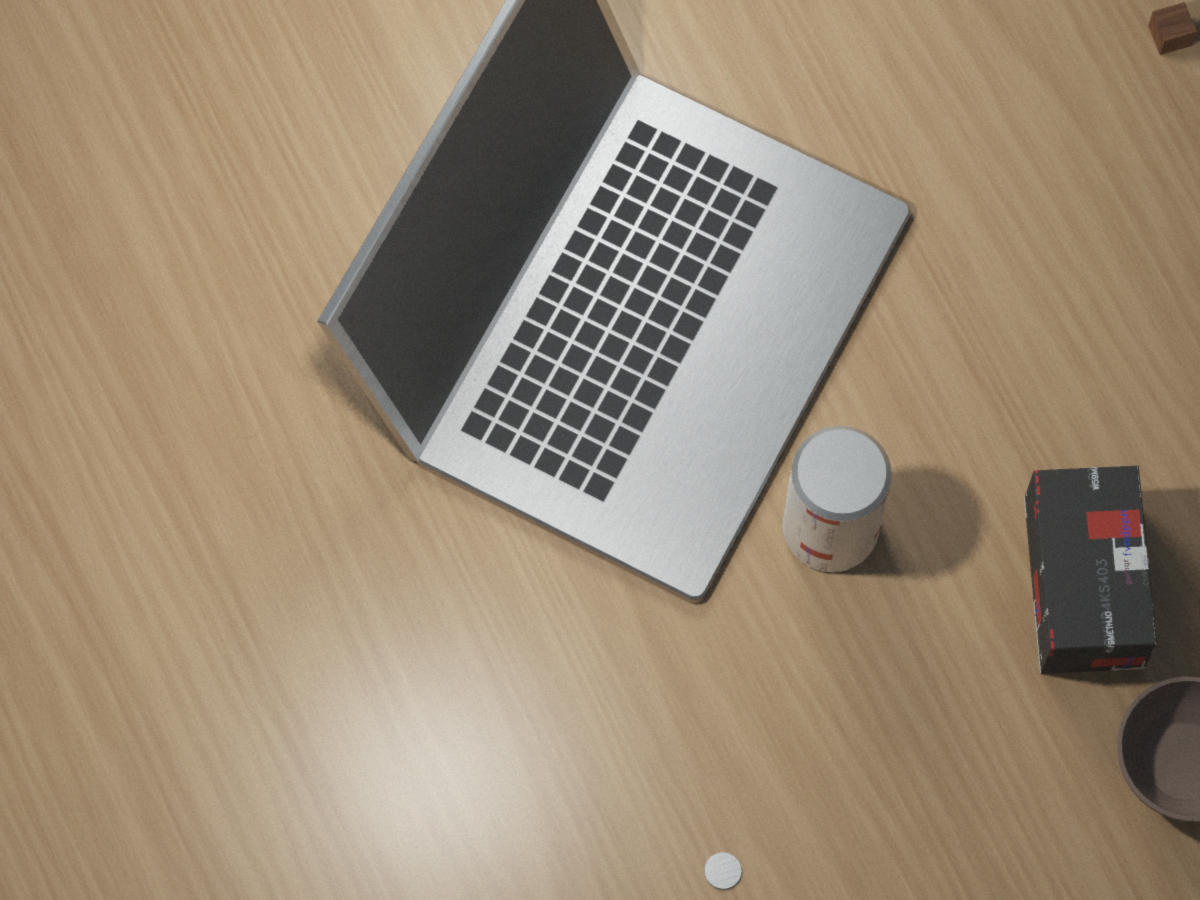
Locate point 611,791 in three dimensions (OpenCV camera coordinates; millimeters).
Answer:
(8, 229, 2566)

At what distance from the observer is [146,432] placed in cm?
264.6

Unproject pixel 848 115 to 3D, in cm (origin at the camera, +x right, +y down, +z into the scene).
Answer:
(17.7, -23.8, 272.6)

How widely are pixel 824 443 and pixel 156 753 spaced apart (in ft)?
1.62

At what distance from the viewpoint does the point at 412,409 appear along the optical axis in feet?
8.51

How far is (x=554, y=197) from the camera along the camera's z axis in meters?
2.67

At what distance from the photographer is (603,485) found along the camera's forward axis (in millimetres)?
2622

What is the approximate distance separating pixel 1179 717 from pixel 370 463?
577mm

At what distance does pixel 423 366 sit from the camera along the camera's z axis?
2587mm

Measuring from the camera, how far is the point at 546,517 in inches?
102.96

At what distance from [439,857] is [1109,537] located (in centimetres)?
49.5

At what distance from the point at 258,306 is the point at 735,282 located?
0.33 meters

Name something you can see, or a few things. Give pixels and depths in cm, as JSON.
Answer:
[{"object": "block", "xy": [1172, 28], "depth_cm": 272.2}, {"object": "can", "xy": [836, 498], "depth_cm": 250.5}]

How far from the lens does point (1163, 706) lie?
101.23 inches

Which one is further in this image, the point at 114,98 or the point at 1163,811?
the point at 114,98

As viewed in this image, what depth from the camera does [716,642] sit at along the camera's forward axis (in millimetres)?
2599

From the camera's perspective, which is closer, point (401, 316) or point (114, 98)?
point (401, 316)
